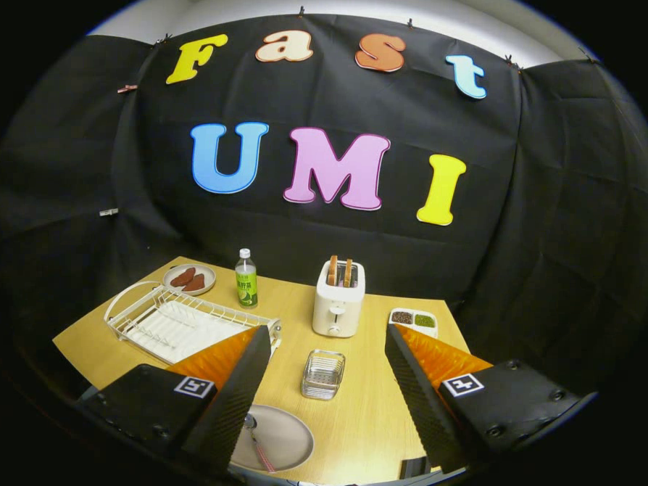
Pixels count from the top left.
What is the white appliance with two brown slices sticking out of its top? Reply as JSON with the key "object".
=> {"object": "toaster"}
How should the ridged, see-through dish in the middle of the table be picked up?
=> Gently, by its sides; it may be breakable.
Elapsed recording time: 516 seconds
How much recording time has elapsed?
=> The elapsed recording time is 516 seconds.
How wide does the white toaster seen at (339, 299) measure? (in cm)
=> 11.0 cm
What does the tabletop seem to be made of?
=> It seems to be made of light-coloured wood or a wood-look laminate.
